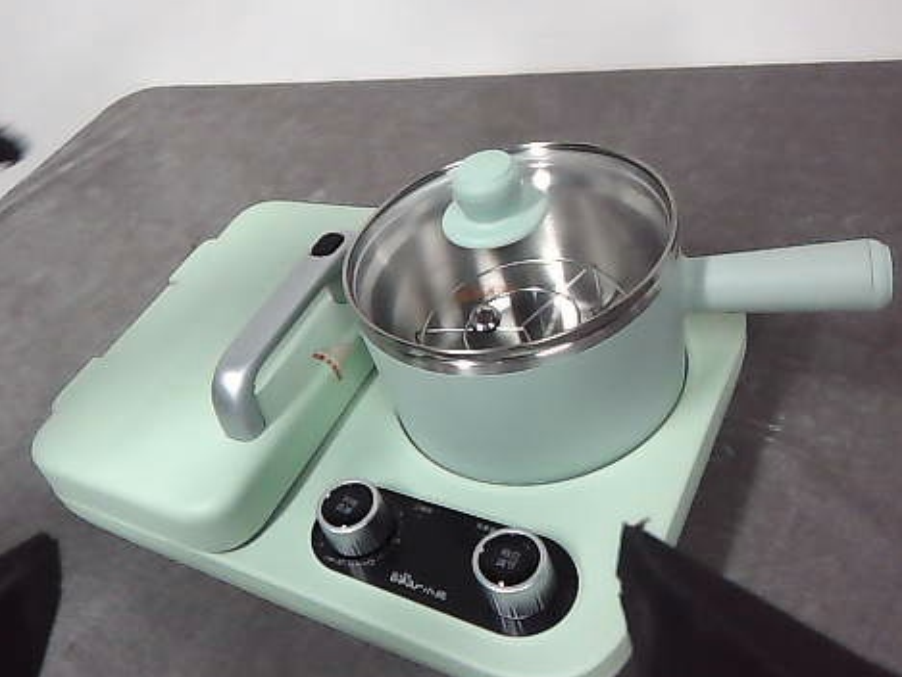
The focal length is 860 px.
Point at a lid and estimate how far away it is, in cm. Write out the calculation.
Location: (518, 256)
Opposite edges: (356, 308), (672, 203)
Size in the image = √((672 - 356)² + (308 - 203)²) = 333 px
True size ≈ 15.4 cm
Depth = focal length · true size / size in the image = 860 · 15.4 / 333 = 39.8 cm
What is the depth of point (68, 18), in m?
1.064
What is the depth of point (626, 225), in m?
0.414
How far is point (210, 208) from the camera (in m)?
0.829
